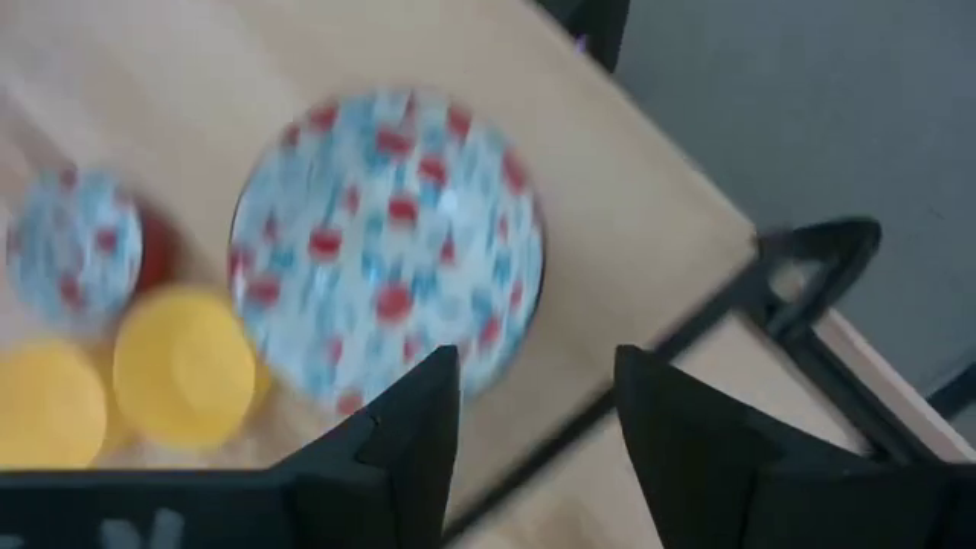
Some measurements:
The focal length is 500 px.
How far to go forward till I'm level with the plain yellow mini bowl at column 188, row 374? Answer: 260 mm forward.
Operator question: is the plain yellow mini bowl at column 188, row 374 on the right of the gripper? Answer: nope
